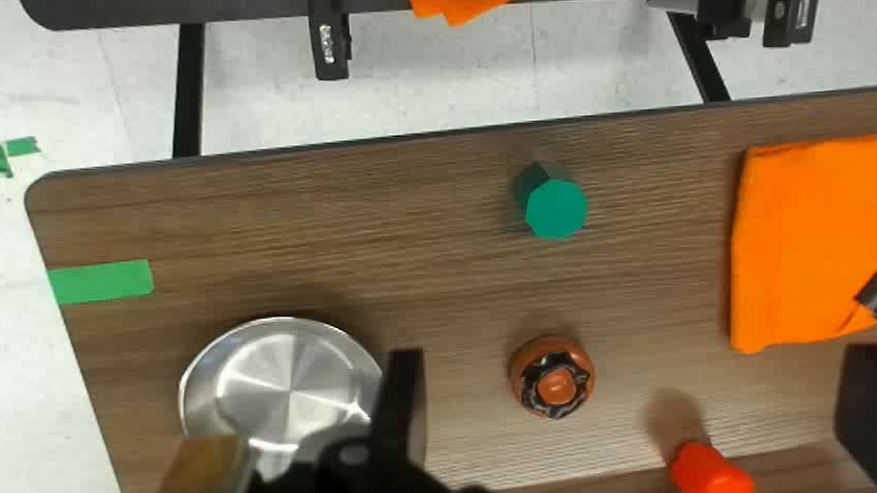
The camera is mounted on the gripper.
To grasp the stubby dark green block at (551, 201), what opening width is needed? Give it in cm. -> 4
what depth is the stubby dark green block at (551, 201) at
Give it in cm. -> 47
